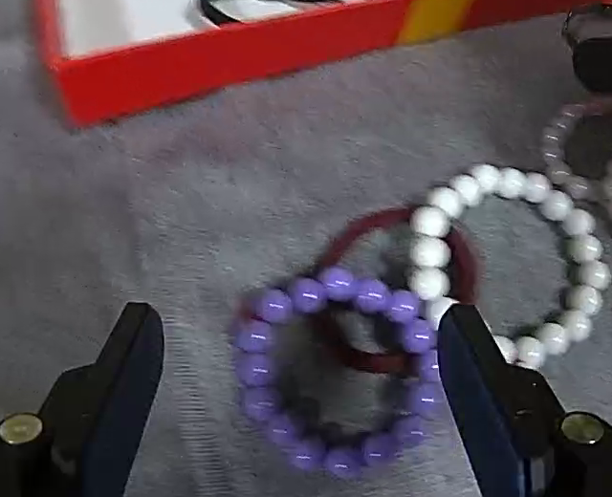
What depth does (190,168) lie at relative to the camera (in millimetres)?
188

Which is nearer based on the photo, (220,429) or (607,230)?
(220,429)

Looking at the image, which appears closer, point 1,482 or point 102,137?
point 1,482

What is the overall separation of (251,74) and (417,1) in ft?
0.212

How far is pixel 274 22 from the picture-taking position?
18.0cm

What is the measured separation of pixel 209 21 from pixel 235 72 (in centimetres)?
3.2

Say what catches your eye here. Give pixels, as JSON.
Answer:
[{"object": "dark red band", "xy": [374, 237]}, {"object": "purple bead bracelet", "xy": [336, 376]}, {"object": "white bead bracelet", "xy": [517, 261]}]

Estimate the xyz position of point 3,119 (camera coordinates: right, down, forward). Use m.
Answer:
(-0.114, -0.045, 0.195)

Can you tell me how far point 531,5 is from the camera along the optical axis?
0.218 metres

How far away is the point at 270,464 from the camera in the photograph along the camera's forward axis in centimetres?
15.0

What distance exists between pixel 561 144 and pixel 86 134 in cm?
17.0

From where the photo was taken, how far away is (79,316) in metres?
0.163

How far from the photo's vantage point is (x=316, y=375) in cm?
16.1

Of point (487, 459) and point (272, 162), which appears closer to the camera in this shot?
point (487, 459)

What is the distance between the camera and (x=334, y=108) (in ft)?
0.658

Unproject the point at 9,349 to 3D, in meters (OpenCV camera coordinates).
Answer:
(-0.087, 0.032, 0.156)

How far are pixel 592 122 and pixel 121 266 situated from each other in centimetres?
17.6

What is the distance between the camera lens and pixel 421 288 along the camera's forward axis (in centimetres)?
16.3
